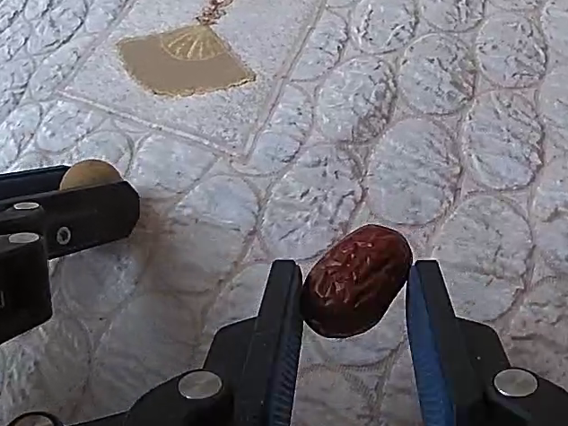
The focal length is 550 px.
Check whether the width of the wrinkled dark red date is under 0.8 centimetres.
No

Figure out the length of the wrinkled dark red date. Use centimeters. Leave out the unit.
2.8

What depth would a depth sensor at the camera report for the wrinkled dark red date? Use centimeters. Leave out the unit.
11.4

